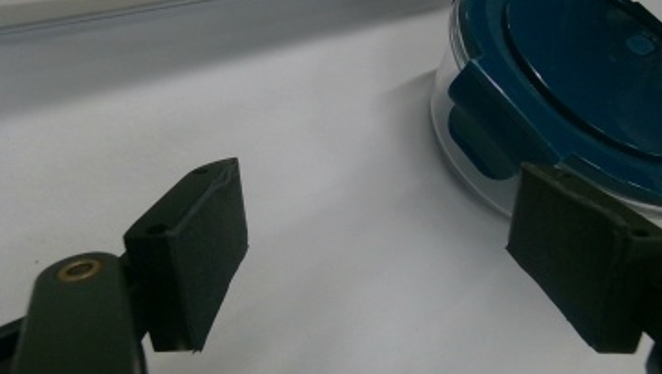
* **viewer distance to the spot at (272, 197):** 174 mm
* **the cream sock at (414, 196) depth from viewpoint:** Not visible
* **lid position in the image:** (595, 77)
* **camera range to the spot at (310, 66):** 224 mm
